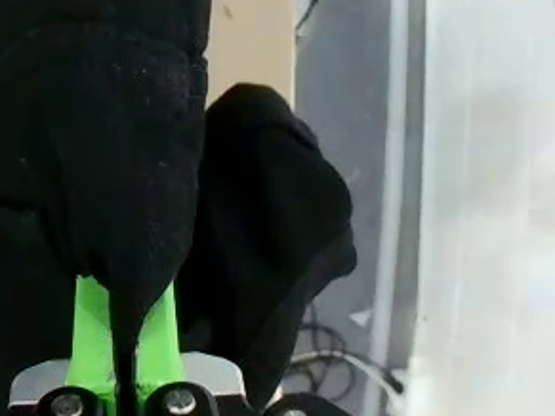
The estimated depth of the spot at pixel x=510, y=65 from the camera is 5.3 feet.
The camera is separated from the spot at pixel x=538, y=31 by 5.0 feet.
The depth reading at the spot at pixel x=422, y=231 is 6.1 feet.
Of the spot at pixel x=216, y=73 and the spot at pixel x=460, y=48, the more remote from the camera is the spot at pixel x=460, y=48.
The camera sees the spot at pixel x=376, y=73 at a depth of 6.1 feet.
